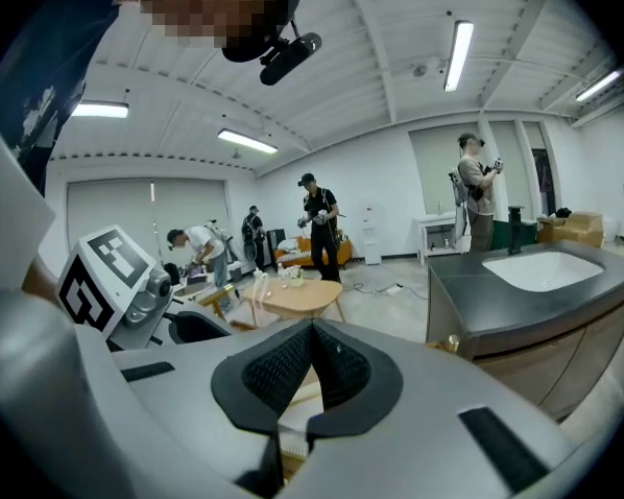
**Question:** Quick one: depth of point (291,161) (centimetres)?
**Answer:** 357.6 cm

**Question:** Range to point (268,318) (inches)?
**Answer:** 69.4 in

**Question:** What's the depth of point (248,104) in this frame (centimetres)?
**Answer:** 166.2 cm

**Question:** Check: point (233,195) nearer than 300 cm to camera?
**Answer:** No

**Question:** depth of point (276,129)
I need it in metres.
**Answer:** 2.263 m

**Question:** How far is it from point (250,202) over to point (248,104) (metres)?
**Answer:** 2.657 m

